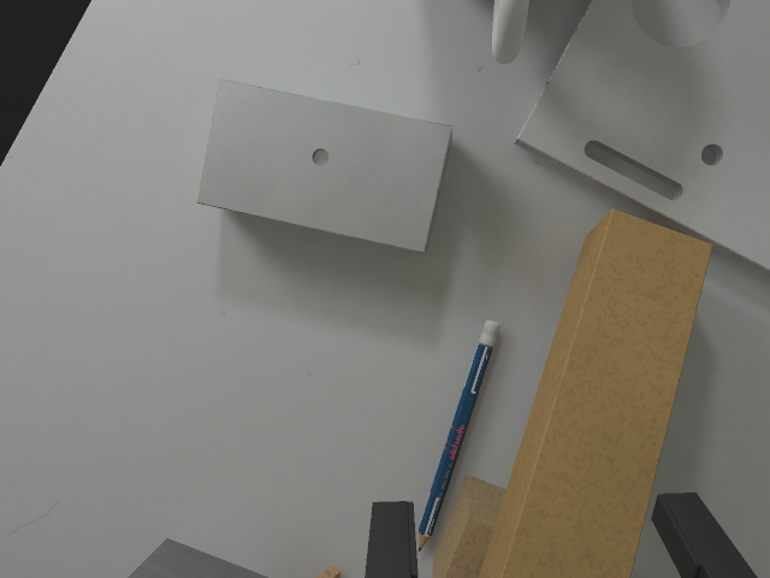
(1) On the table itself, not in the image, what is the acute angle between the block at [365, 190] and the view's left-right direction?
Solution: 12°.
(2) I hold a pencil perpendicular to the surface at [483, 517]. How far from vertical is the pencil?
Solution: 89°.
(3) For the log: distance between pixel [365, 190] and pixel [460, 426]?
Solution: 4in.
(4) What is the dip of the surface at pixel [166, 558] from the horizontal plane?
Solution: 90°.
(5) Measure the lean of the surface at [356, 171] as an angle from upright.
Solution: 90°.
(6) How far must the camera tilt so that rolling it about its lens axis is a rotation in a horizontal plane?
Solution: 8°.
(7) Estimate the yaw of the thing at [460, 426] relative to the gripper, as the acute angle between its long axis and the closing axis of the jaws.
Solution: 72°.
